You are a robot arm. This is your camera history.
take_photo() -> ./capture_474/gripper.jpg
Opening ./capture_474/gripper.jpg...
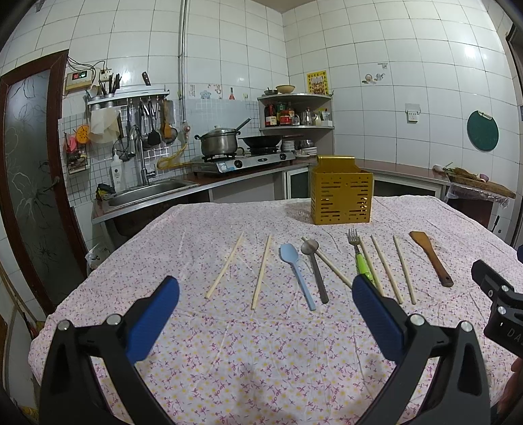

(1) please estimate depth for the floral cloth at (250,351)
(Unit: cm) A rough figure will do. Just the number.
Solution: 19
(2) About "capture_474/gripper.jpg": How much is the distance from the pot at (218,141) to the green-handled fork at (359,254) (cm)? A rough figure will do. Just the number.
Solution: 113
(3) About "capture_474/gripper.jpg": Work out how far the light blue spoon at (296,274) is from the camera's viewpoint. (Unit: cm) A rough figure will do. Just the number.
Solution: 33
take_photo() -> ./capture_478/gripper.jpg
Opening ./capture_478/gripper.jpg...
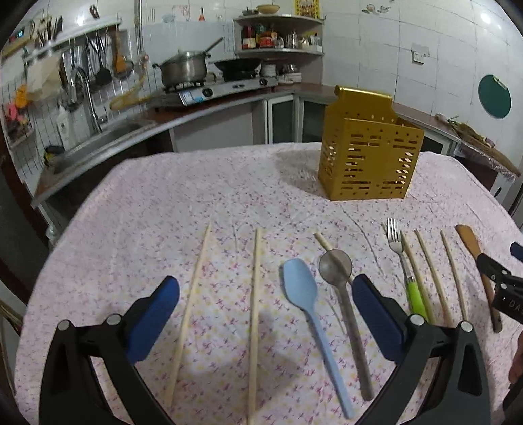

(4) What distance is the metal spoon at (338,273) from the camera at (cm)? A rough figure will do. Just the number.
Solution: 20
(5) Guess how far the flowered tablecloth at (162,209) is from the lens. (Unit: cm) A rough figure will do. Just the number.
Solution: 30
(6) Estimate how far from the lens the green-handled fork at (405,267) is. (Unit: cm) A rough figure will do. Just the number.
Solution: 20
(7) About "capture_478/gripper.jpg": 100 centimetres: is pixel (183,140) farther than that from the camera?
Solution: Nope.
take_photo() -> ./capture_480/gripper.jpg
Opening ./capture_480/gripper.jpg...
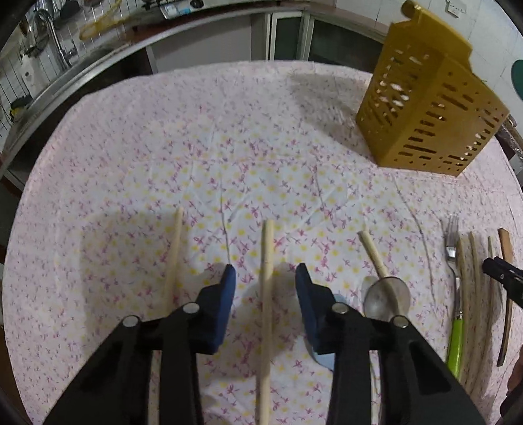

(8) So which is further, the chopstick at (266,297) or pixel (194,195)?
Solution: pixel (194,195)
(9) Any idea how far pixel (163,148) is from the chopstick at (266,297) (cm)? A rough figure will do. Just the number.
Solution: 16
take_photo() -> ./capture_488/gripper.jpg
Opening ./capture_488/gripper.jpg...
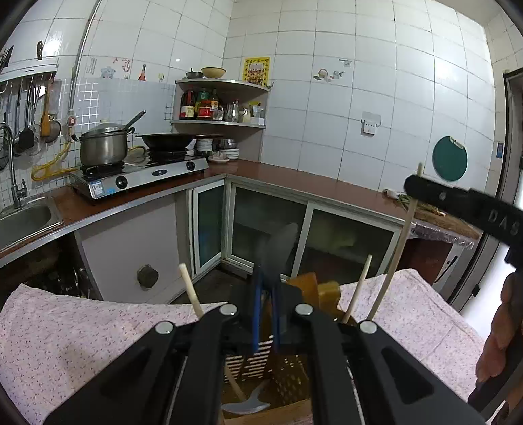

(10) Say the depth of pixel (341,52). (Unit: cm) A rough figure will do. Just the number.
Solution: 116
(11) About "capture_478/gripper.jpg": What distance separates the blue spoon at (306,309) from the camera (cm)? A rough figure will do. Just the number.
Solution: 18
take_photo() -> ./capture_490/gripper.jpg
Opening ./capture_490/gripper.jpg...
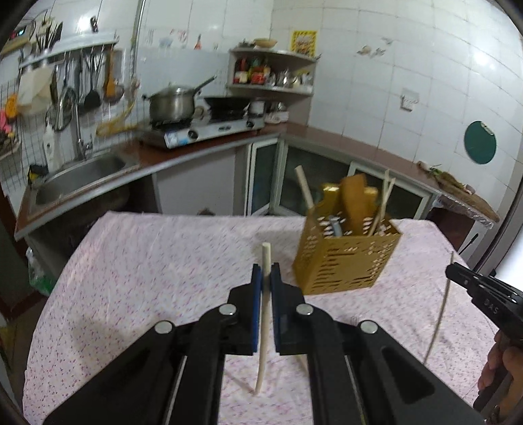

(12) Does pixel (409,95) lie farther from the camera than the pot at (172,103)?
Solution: Yep.
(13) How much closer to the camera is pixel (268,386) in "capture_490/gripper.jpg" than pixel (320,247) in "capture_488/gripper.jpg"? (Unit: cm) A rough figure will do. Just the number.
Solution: 94
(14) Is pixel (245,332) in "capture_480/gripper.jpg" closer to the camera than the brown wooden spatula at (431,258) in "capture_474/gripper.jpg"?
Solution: Yep.
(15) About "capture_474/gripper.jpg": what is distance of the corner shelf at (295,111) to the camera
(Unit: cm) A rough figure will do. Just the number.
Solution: 198
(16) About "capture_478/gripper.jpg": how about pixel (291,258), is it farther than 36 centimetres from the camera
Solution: Nope.
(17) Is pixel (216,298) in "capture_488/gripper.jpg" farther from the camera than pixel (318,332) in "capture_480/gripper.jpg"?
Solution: Yep.
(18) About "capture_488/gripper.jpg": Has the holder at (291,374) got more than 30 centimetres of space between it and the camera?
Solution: Nope.
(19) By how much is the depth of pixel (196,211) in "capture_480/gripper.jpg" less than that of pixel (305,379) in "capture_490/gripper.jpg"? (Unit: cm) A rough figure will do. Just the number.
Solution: 6
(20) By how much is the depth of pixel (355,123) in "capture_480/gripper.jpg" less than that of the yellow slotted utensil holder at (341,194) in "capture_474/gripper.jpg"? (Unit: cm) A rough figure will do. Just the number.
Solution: 28
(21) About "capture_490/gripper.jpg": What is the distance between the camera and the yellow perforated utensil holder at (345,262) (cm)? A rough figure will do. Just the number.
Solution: 29
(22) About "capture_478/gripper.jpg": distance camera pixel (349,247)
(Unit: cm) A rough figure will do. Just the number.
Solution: 23
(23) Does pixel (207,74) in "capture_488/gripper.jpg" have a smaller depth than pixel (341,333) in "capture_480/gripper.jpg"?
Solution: Nope.
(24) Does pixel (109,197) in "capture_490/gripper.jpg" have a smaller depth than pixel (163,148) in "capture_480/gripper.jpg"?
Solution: Nope.
